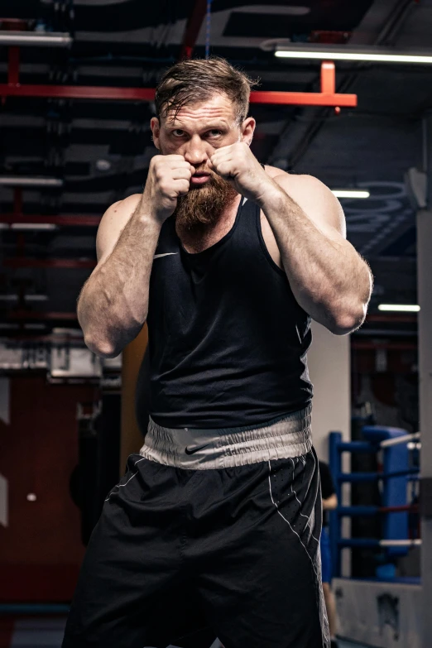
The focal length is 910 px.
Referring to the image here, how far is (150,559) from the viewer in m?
1.65

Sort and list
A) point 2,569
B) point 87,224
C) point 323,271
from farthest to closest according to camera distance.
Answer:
point 2,569 → point 87,224 → point 323,271

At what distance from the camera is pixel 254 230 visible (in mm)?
1737

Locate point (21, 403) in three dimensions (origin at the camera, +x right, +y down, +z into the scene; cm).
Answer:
(-338, 138, 1581)

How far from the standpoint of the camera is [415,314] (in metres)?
14.4

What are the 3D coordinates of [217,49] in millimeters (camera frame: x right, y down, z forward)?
(9, -1909, 6332)

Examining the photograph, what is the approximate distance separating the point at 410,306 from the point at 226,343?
39.4ft

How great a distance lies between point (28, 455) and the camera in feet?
51.2

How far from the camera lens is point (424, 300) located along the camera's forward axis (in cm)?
664

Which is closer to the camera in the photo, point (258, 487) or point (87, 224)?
point (258, 487)

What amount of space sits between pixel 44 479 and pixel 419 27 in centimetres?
1140

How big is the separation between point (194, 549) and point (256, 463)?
0.65 ft

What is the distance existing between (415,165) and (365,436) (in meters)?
2.54

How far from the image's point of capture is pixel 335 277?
1.63 meters

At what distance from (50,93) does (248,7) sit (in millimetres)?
1385

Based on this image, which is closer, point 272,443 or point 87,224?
point 272,443

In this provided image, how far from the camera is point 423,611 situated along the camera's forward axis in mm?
6297

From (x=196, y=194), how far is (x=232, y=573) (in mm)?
711

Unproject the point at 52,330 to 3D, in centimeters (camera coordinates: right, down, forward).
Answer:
(-271, 11, 1509)

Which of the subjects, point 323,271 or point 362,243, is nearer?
point 323,271

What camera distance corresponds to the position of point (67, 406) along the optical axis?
52.4ft

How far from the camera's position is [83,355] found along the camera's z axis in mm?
15227

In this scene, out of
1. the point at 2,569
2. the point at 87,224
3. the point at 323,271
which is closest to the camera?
the point at 323,271
